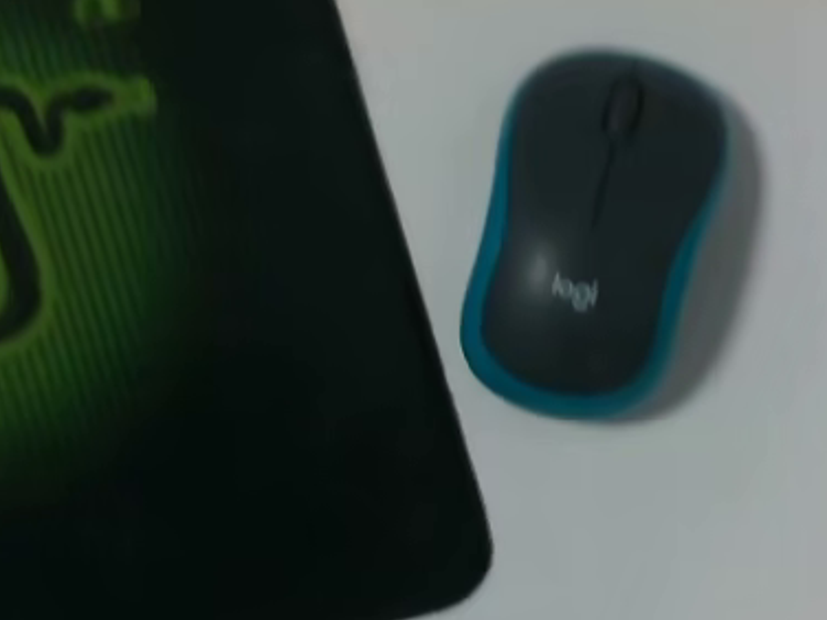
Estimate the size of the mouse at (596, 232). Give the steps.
True size ≈ 9.3 cm
Edges: (554, 415), (637, 55)
Size in the image = √((637 - 554)² + (415 - 55)²) = 369 px
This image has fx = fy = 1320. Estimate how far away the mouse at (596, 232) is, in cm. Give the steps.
Distance = focal length × true size / size in the image = 1320 × 9.3 / 369 = 33.3 cm
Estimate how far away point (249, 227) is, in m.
0.360
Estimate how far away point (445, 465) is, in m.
0.356
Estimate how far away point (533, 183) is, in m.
0.321
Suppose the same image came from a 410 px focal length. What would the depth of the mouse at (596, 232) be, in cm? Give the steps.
Distance = focal length × true size / size in the image = 410 × 9.3 / 369 = 10.3 cm
